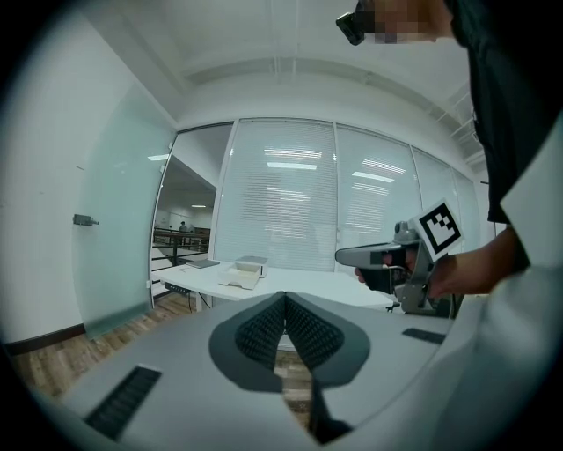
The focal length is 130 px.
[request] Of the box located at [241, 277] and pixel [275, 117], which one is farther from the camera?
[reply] Pixel [275, 117] is further.
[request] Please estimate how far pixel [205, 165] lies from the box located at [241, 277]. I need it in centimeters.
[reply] My estimate is 258.5 cm.
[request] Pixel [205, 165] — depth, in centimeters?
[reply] Pixel [205, 165] sits about 227.6 cm away.
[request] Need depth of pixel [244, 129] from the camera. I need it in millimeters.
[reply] The camera is 1198 mm from pixel [244, 129].
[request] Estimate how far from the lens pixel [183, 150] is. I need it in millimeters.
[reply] About 1629 mm.
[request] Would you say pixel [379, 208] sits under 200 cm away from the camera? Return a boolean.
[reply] True
